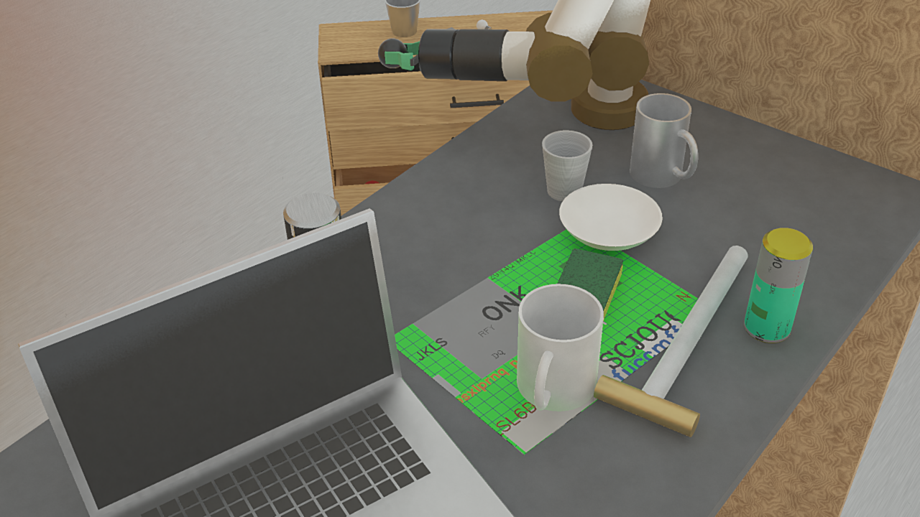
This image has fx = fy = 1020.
Camera distance of the bowl at (610,216)?
A. 2.7 metres
B. 0.3 metres
C. 0.7 metres
D. 1.4 metres
Answer:
D. 1.4 metres
Which of the cup at (566,169) and the spot at (169,516) is at the front, depth-wise?
A. the spot at (169,516)
B. the cup at (566,169)
Answer:
A. the spot at (169,516)
depth from camera for the mug at (662,141)
A. 1.4 metres
B. 0.7 metres
Answer:
A. 1.4 metres
Distance of the spot at (645,151) from the lens?
A. 0.2 metres
B. 0.8 metres
C. 1.4 metres
D. 0.4 metres
Answer:
C. 1.4 metres
How far does the camera sit from the spot at (607,380)?
A. 1.1 metres
B. 1.6 metres
Answer:
A. 1.1 metres
Which would the camera see as farther away: the spot at (839,393) or the spot at (560,87)?
A. the spot at (839,393)
B. the spot at (560,87)
Answer:
A. the spot at (839,393)
Could you check if the spot at (288,5) is closer to the camera than 9.2 metres?
A. No
B. Yes
Answer:
B. Yes
i need the depth for the spot at (64,59)
A. 3.6 metres
B. 7.9 metres
C. 1.6 metres
D. 0.7 metres
Answer:
A. 3.6 metres
